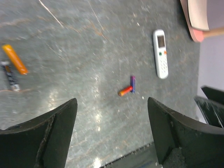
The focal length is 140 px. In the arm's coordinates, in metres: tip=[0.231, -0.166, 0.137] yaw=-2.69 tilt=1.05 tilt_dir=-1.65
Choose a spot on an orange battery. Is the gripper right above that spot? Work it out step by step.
Orange battery: pixel (14, 63)
Spot straight below the gripper: (65, 94)
Offset right in the picture: about -0.074 m
Offset up in the picture: about 0.048 m
Picture right, in the arm's axes = (cos(yaw), sin(yaw)) = (cos(-2.69), sin(-2.69)) = (-0.900, -0.436)
Picture up, in the arm's axes = (-sin(yaw), cos(yaw)) = (0.436, -0.900)
Move = offset right * picture right + offset up * picture up = -0.074 * (-0.900, -0.436) + 0.048 * (0.436, -0.900) = (0.088, -0.011) m
Goal = tip + move = (0.231, -0.166) + (0.088, -0.011) = (0.319, -0.177) m
Distance to move = sqrt(0.088^2 + (-0.011)^2) = 0.089 m
Lined up (within 0.02 m)? 0.089 >= 0.02, so no
